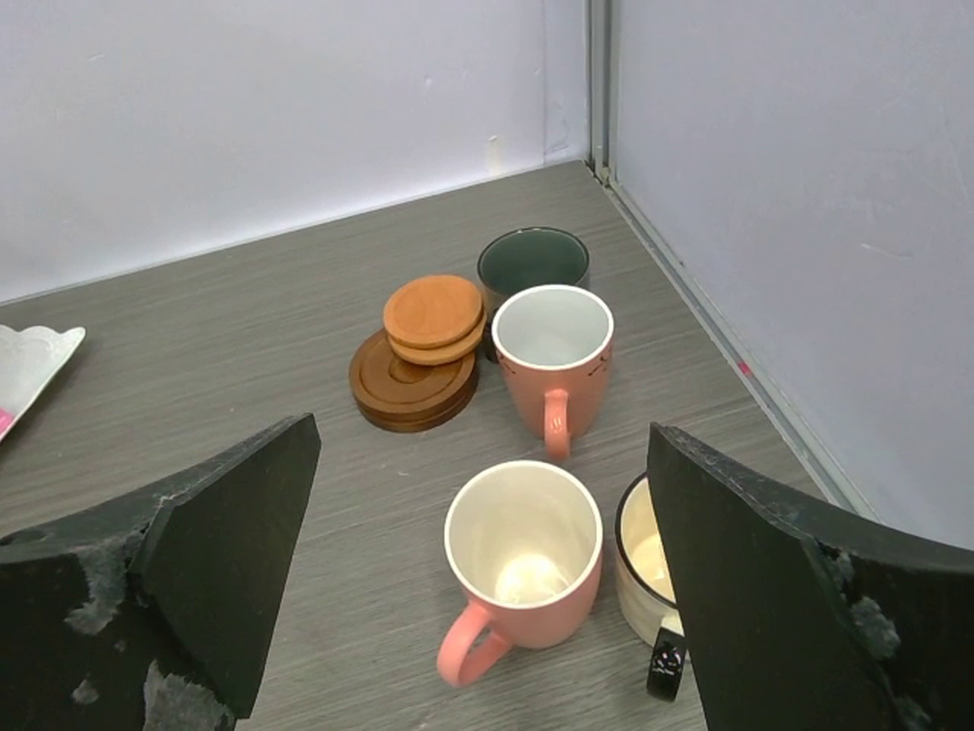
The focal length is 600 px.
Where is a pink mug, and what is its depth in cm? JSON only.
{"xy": [522, 533], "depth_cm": 36.3}
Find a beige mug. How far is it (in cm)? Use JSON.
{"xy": [644, 587], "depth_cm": 30.5}
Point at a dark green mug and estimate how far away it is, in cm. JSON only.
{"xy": [528, 258], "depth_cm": 50.7}
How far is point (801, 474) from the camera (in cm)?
42.1
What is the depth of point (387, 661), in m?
0.369
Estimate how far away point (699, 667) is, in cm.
11.2
